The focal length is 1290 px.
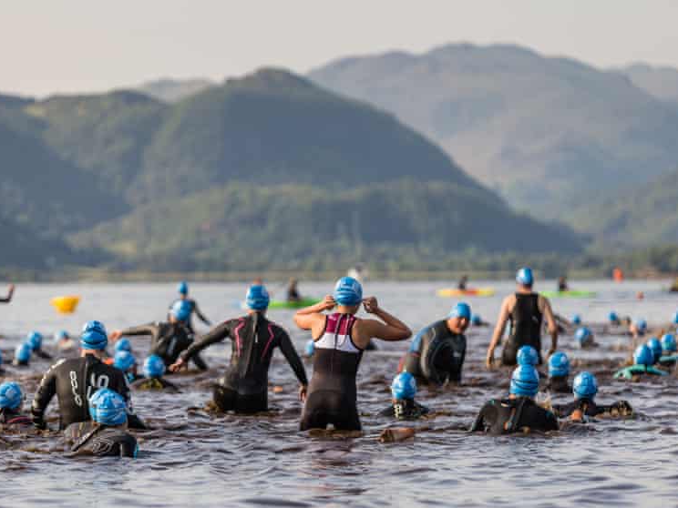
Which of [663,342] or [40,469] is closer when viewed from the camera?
[40,469]

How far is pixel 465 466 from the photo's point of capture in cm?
1684

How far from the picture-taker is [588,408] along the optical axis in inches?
825

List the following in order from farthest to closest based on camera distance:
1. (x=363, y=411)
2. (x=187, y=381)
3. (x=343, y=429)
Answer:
(x=187, y=381) → (x=363, y=411) → (x=343, y=429)

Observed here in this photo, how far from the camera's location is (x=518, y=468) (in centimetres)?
1659

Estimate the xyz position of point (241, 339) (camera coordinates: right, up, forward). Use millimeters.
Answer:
(-1515, -1318, 19894)

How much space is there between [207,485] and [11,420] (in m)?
5.14

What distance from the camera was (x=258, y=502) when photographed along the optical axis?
1453 centimetres

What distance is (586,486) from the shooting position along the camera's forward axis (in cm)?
1538

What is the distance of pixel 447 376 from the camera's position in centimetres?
2523

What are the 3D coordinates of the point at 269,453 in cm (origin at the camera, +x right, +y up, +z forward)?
(-97, -277, 1783)

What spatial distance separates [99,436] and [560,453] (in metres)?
6.27

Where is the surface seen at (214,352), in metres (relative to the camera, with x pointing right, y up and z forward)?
(-4.04, -3.21, 41.76)

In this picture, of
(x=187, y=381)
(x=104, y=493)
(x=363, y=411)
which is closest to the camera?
(x=104, y=493)

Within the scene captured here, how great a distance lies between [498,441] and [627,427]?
3041 mm

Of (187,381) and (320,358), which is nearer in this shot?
(320,358)

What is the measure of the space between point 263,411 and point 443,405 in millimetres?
4335

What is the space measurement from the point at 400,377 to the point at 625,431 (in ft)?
12.0

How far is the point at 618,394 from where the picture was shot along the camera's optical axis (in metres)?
25.6

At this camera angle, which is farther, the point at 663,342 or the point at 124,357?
the point at 663,342

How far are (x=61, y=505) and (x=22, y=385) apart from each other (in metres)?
14.0

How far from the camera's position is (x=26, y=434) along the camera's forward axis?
18869 mm

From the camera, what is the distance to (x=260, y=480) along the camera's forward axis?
16.0 metres
